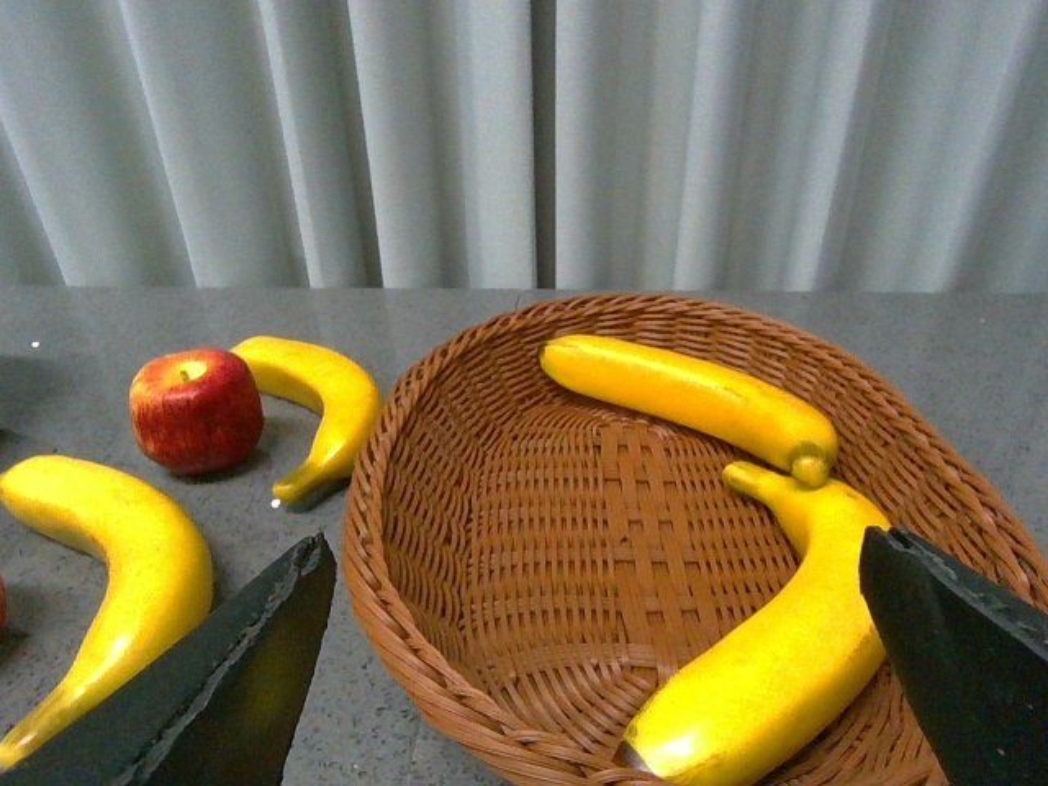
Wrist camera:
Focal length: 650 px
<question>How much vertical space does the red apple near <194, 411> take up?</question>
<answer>2.6 in</answer>
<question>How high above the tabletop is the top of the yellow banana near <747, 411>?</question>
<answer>2.3 in</answer>
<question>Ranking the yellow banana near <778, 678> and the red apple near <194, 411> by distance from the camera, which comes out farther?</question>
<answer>the red apple</answer>
